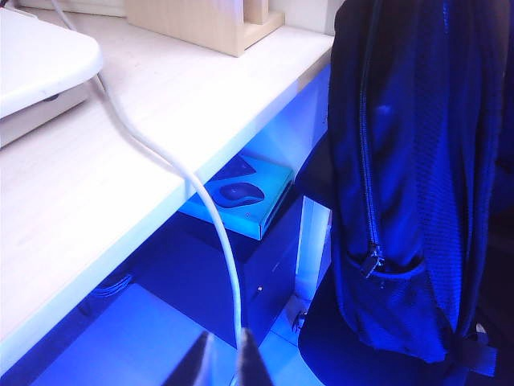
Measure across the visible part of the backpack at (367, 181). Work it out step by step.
True size ≈ 20.4 cm
Opposite edges: (296, 179), (490, 187)
Size in pixels = √((490 - 296)² + (187 - 179)²) = 194 px
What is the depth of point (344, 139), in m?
0.306
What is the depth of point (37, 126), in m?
0.346
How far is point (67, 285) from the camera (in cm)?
24.4
